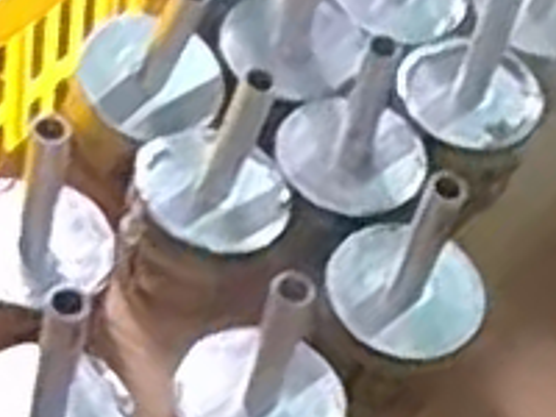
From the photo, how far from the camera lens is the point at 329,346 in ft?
2.006

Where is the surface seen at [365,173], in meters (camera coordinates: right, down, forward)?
(0.036, -0.014, 0.639)

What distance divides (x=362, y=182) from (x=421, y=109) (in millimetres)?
50

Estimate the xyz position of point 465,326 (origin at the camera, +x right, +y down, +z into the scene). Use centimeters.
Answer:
(7.1, 4.5, 59.0)

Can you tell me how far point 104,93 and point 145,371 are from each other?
0.116 meters

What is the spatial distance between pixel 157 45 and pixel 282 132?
6.4 cm

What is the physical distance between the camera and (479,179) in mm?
668

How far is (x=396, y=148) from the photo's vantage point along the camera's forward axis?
0.648 meters

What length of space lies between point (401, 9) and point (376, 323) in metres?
0.173

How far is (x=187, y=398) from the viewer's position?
55.0 cm

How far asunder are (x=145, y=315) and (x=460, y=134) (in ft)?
0.504

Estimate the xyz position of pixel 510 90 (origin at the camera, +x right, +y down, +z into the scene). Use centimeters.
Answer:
(9.9, -5.1, 66.5)

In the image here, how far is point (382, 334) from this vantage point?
1.928 feet

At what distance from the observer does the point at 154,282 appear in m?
0.621

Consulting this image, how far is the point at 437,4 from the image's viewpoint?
0.701 m

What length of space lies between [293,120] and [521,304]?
125mm

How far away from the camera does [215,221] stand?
60.5 cm

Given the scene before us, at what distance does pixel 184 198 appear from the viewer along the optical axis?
60.1cm
